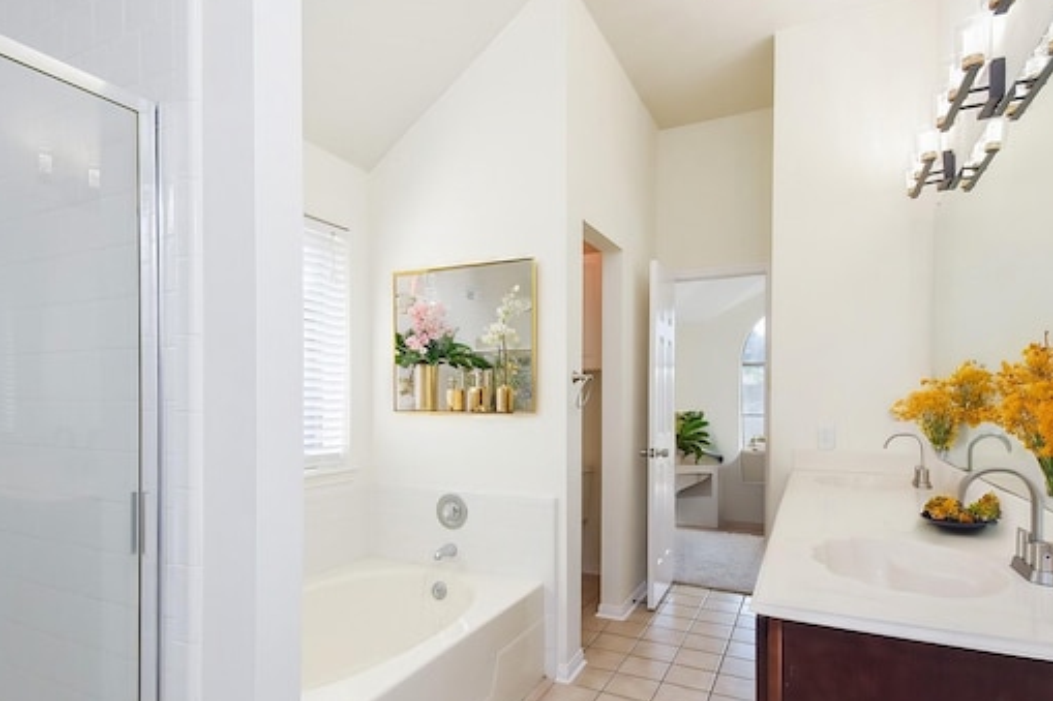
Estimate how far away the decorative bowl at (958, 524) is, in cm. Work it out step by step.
Edges: (920, 515), (997, 523)
True size: about 21.7 cm
Apparent size = sqrt((997 - 920)^2 + (523 - 515)^2) = 77 px
Focal length: about 600 px
Depth = focal length * true size / apparent size = 600 * 21.7 / 77 = 169.1 cm
